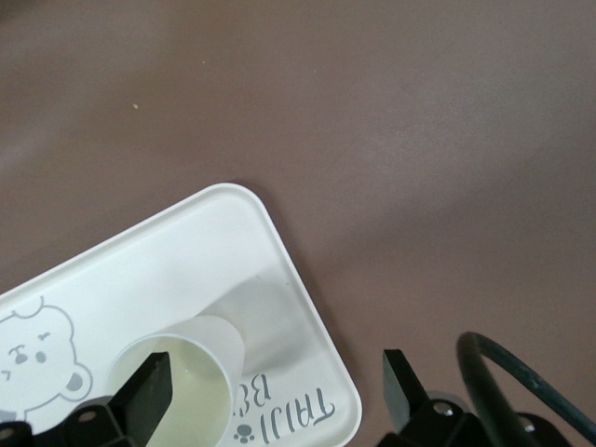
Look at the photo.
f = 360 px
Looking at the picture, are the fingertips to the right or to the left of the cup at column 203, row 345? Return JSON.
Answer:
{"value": "right"}
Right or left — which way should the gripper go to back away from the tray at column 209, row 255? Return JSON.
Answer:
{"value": "right"}
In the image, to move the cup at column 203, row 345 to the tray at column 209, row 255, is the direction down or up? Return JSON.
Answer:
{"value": "up"}
